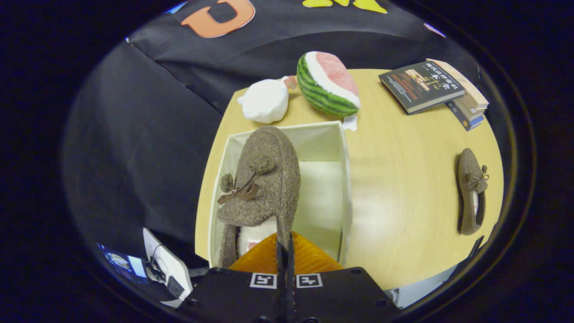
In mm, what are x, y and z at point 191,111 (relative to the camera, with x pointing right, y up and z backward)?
(-561, 340, -722)

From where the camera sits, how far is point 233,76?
0.625 meters

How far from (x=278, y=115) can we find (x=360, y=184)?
0.300m

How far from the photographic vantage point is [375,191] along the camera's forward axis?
0.281 m

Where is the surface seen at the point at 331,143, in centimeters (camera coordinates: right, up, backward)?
(7.3, 3.5, -24.5)

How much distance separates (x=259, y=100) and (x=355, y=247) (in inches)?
18.60

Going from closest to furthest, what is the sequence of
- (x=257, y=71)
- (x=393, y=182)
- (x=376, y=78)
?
(x=393, y=182) < (x=376, y=78) < (x=257, y=71)

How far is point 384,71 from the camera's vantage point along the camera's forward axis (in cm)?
40.7

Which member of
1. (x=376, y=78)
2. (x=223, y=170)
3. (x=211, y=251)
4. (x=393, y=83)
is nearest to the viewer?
(x=211, y=251)

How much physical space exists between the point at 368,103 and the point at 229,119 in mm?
505

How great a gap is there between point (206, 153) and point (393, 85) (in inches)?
40.26

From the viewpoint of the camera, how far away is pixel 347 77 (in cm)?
30.1

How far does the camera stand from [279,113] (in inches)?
16.25

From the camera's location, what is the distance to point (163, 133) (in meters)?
0.604

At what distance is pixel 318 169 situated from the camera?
33.6 cm

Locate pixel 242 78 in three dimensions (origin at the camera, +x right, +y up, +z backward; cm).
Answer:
(-22.9, 48.9, -64.3)

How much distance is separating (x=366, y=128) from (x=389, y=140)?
7.0cm

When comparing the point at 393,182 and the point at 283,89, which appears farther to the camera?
the point at 283,89

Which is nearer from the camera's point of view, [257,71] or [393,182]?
[393,182]

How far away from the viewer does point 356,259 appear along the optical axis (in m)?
0.231

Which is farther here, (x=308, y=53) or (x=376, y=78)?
(x=376, y=78)

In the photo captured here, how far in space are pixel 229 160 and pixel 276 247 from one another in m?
0.192

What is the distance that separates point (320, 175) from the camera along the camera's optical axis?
327mm
